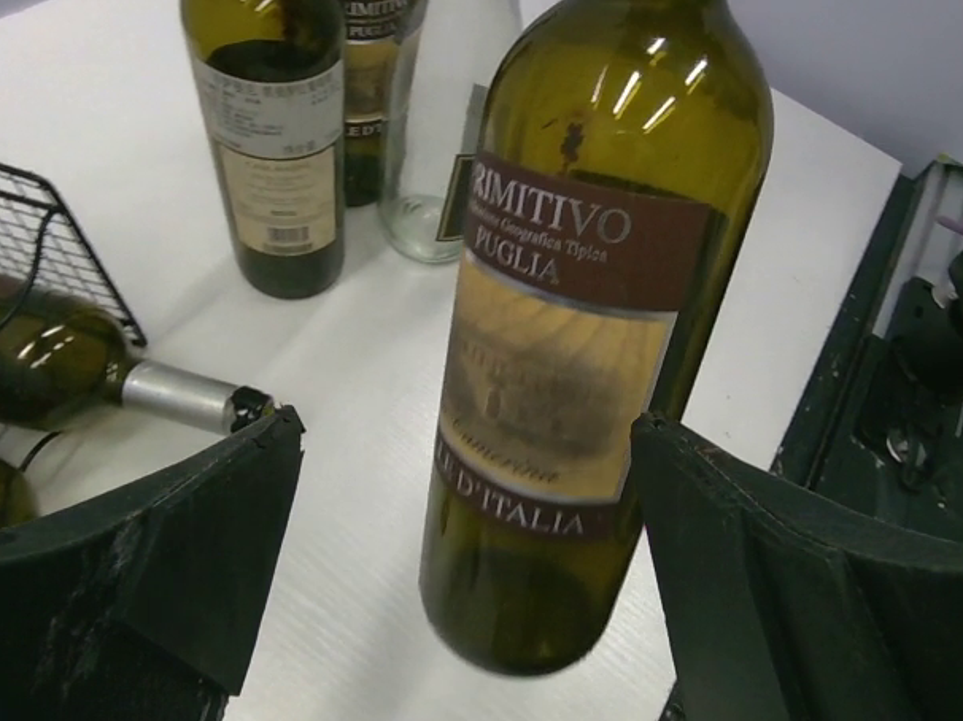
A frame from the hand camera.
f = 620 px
side shift to align with the wine bottle @ (461, 24) ... Left by 0.01m.
TCP lateral offset to the brown label @ (588, 243) ... Right by 0.03m.
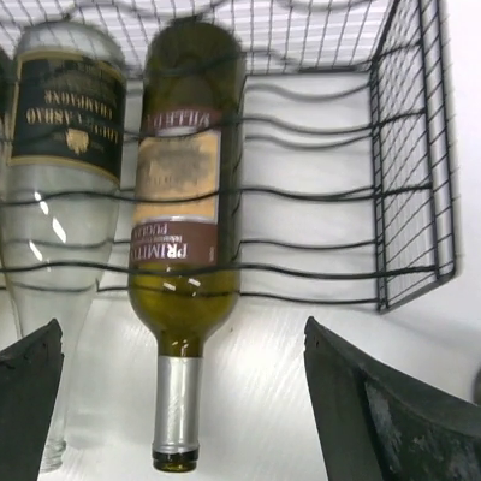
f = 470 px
side shift to align with the wine rack @ (349, 55) ... Right by 0.13m.
TCP lateral offset to the wine bottle @ (66, 110) ... Left by 0.08m.
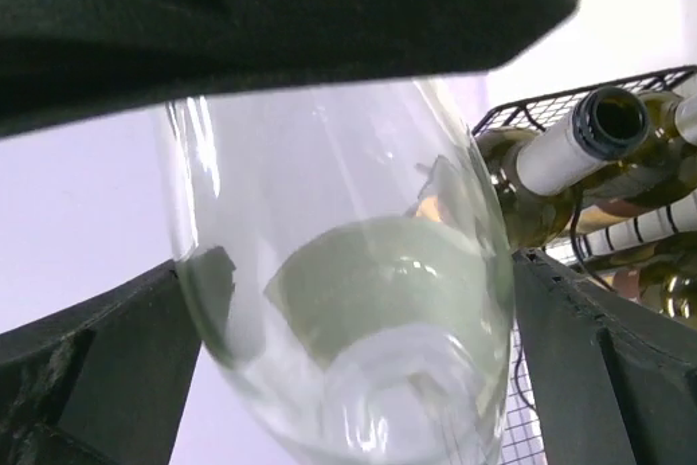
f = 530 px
side shift to align with the wine bottle @ (672, 163) ... Right by 0.17m.
